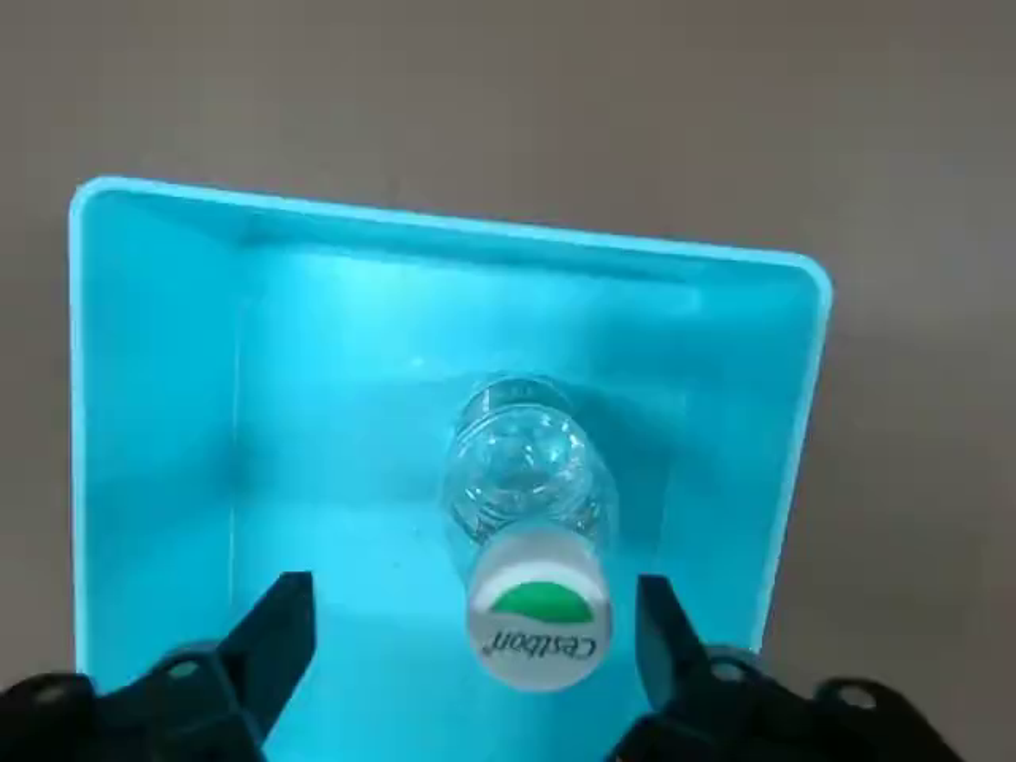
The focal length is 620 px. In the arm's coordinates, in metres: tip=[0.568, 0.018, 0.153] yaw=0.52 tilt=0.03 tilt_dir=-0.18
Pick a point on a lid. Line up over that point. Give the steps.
Lid: at (537, 623)
Where the gripper would land: (478, 589)
Offset right in the image ≈ 0.013 m
Offset up in the image ≈ 0.006 m (measured in the arm's xy plane; from this camera angle, the point appears below the landing spot)
Image right, in the arm's axes = (cos(yaw), sin(yaw)) = (cos(0.52), sin(0.52)) = (0.868, 0.497)
Image up, in the arm's axes = (-sin(yaw), cos(yaw)) = (-0.497, 0.868)
Move = offset right × image right + offset up × image up = 0.013 × (0.868, 0.497) + 0.006 × (-0.497, 0.868) = (0.008, 0.012) m
Target = tip + move = (0.568, 0.018) + (0.008, 0.012) = (0.576, 0.030) m
Length of the move = √(0.008² + 0.012²) = 0.014 m
Lined up before moving (within 0.02 m)? 0.014 < 0.02, so yes
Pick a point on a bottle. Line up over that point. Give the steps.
Bottle: at (531, 492)
Where the gripper would land: (478, 589)
Offset right in the image ≈ 0.014 m
Offset up in the image ≈ 0.018 m
Image right, in the arm's axes = (cos(yaw), sin(yaw)) = (cos(0.52), sin(0.52)) = (0.868, 0.497)
Image up, in the arm's axes = (-sin(yaw), cos(yaw)) = (-0.497, 0.868)
Move = offset right × image right + offset up × image up = 0.014 × (0.868, 0.497) + 0.018 × (-0.497, 0.868) = (0.003, 0.023) m
Target = tip + move = (0.568, 0.018) + (0.003, 0.023) = (0.571, 0.041) m
Length of the move = √(0.003² + 0.023²) = 0.023 m
Lined up before moving (within 0.02 m)? 0.023 ≥ 0.02, so no
